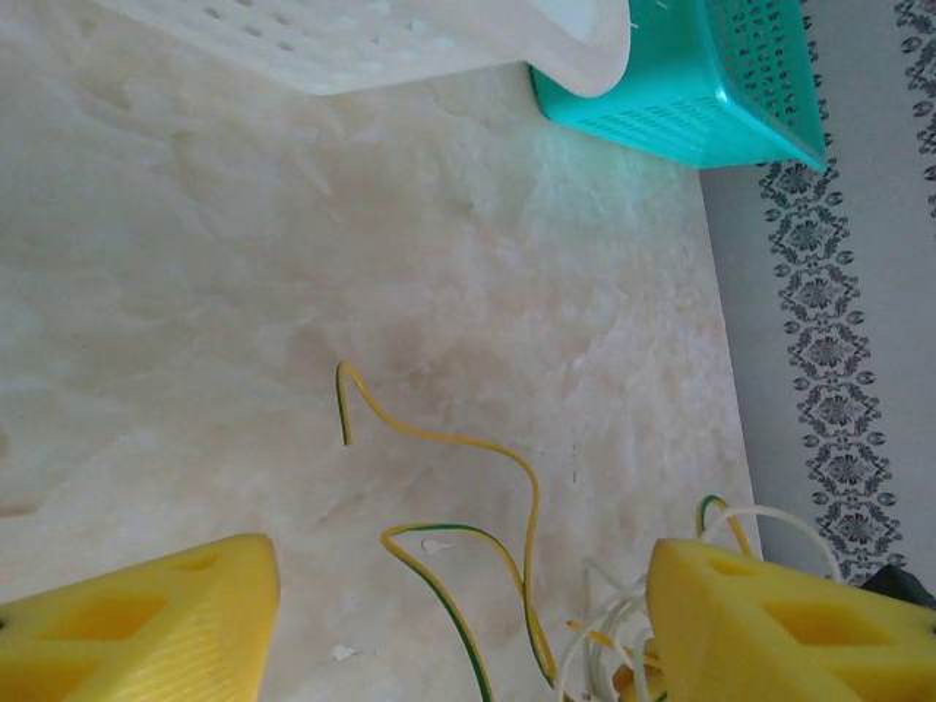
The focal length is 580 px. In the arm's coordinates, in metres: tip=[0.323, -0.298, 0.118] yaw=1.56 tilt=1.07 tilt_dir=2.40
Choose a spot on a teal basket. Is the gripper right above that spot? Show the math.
Teal basket: pixel (717, 91)
Going straight down, the gripper lands at: (176, 540)
Gap right in the picture ~ 0.164 m
Gap up in the picture ~ 0.190 m
Picture right, in the arm's axes = (cos(yaw), sin(yaw)) = (cos(1.56), sin(1.56)) = (0.011, 1.000)
Picture up, in the arm's axes = (-sin(yaw), cos(yaw)) = (-1.000, 0.011)
Move = gap right * picture right + gap up * picture up = 0.164 * (0.011, 1.000) + 0.190 * (-1.000, 0.011) = (-0.188, 0.166) m
New position = tip + move = (0.323, -0.298) + (-0.188, 0.166) = (0.135, -0.132) m
Length of the move = sqrt((-0.188)**2 + 0.166**2) = 0.251 m
Lined up (within 0.02 m)? 0.251 >= 0.02, so no
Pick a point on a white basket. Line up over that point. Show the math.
White basket: pixel (326, 47)
Going straight down, the gripper lands at: (176, 540)
Gap right in the picture ~ 0.002 m
Gap up in the picture ~ 0.134 m
Picture right, in the arm's axes = (cos(yaw), sin(yaw)) = (cos(1.56), sin(1.56)) = (0.011, 1.000)
Picture up, in the arm's axes = (-sin(yaw), cos(yaw)) = (-1.000, 0.011)
Move = gap right * picture right + gap up * picture up = 0.002 * (0.011, 1.000) + 0.134 * (-1.000, 0.011) = (-0.134, 0.003) m
New position = tip + move = (0.323, -0.298) + (-0.134, 0.003) = (0.189, -0.295) m
Length of the move = sqrt((-0.134)**2 + 0.003**2) = 0.134 m
Lined up to begin with (within 0.02 m)? 0.134 >= 0.02, so no
